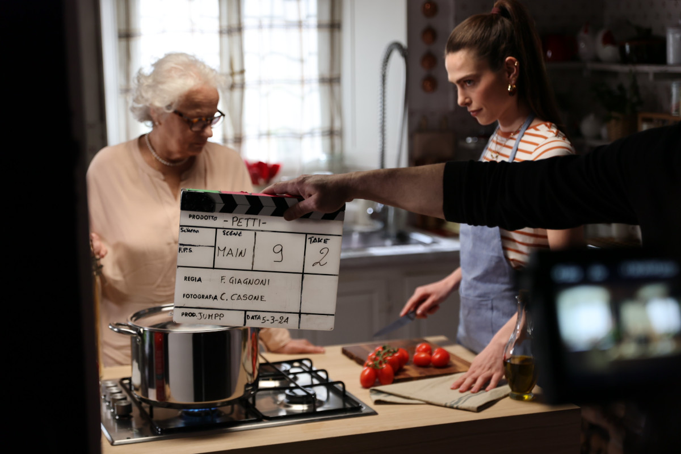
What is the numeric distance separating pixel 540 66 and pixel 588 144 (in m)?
2.00

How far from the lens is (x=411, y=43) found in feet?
11.9

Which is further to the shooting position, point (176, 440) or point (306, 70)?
point (306, 70)

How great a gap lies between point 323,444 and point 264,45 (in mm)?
2805

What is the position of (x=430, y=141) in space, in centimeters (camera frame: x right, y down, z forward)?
(49, -47, 373)

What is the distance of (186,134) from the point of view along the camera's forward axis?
202cm

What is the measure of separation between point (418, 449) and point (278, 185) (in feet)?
1.85

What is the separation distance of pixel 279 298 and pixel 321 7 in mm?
2804

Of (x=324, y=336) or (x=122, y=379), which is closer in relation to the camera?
(x=122, y=379)

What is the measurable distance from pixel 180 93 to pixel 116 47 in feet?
5.55

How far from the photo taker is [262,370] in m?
1.60

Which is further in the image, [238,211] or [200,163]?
[200,163]

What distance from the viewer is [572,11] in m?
3.74

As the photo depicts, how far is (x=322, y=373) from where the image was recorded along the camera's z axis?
1634mm

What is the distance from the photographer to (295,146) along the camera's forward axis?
12.5 feet

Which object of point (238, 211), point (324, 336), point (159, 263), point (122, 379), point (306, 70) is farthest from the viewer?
point (306, 70)

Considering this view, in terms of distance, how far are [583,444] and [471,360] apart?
1.19 ft

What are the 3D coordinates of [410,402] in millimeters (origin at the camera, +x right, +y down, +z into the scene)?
(145, 362, 1416)

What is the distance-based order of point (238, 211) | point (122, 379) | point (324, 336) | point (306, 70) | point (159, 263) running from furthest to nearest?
point (306, 70) → point (324, 336) → point (159, 263) → point (122, 379) → point (238, 211)

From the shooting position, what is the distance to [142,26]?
3516 millimetres

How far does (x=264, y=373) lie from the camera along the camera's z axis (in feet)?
5.12

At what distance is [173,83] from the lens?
2029mm

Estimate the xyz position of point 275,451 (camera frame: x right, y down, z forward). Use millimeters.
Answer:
(-116, 402, 1229)
